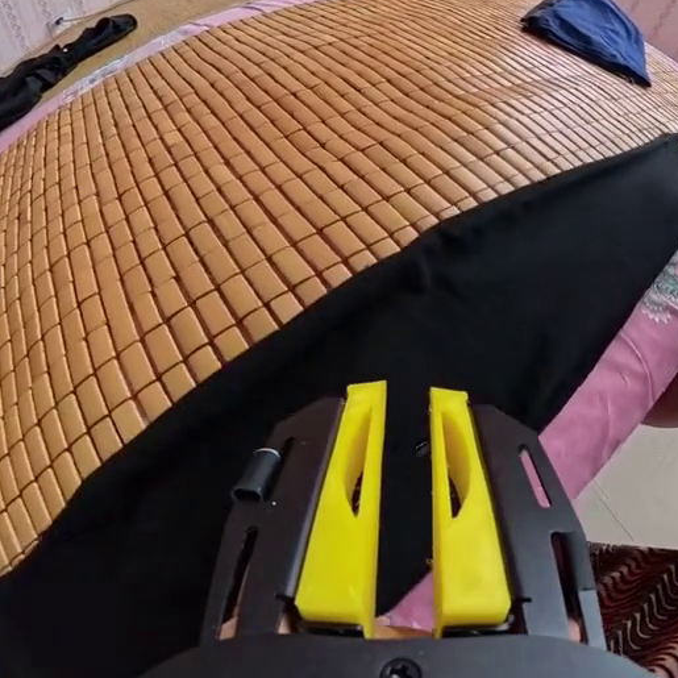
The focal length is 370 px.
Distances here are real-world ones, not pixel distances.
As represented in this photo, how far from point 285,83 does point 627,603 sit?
0.812 m

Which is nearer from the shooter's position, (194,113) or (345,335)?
(345,335)

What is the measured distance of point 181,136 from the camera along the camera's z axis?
438mm

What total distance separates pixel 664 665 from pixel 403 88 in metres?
0.735

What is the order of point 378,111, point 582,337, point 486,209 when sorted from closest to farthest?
point 582,337 < point 486,209 < point 378,111

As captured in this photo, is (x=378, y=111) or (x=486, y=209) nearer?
(x=486, y=209)

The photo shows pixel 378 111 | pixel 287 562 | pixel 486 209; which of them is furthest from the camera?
pixel 378 111

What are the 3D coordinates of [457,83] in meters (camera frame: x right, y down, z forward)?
(0.152, -0.380, 0.460)

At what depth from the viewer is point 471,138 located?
393 mm

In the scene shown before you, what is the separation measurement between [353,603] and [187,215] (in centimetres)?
39.0

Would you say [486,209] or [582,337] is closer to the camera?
[582,337]

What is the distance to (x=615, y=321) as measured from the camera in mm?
268

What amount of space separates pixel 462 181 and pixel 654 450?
3.007ft

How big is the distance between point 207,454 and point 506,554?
8.79 inches

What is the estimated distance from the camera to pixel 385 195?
1.168 feet

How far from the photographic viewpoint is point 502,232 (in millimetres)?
315

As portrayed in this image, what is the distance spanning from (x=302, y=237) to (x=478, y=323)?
173 mm

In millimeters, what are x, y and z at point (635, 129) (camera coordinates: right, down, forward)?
(441, -356, 415)

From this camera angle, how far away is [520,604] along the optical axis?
50 millimetres

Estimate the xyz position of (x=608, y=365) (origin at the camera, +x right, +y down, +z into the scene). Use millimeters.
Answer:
(228, 17, 260)

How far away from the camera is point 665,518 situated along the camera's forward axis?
2.078 ft

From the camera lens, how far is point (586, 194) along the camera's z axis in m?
0.335

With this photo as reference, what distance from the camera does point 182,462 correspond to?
24.1 centimetres
